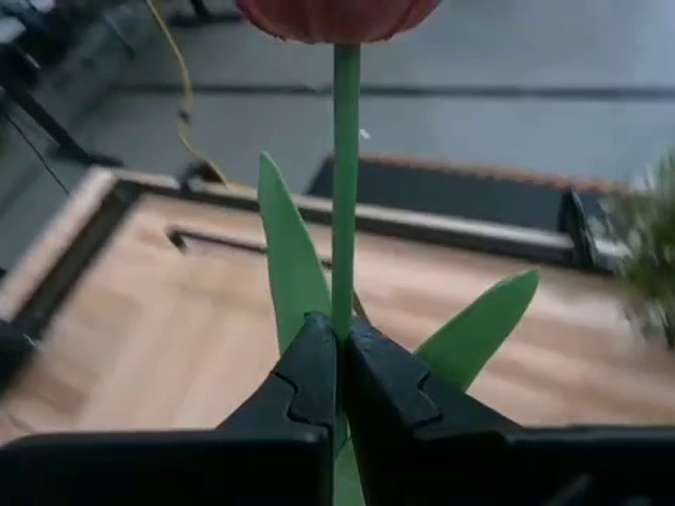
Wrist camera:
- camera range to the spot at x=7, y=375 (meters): 0.651
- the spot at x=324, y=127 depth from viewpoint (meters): 2.125
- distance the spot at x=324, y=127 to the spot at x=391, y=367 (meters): 2.138
